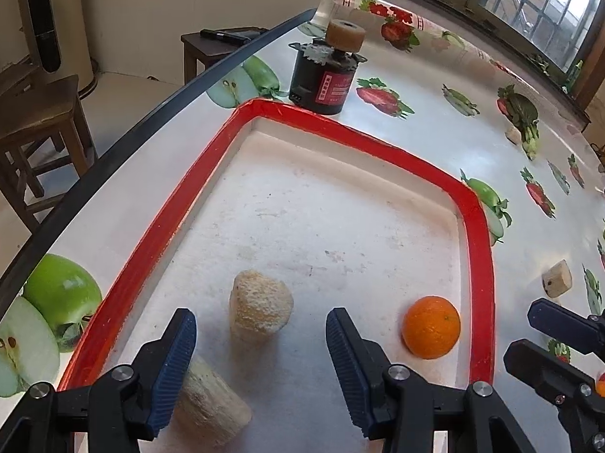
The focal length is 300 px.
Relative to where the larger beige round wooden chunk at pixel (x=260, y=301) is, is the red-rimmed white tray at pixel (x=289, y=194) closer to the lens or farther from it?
Farther.
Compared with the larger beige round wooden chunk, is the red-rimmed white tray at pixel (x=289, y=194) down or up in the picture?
Up.
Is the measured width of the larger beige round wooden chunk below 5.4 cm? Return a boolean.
True
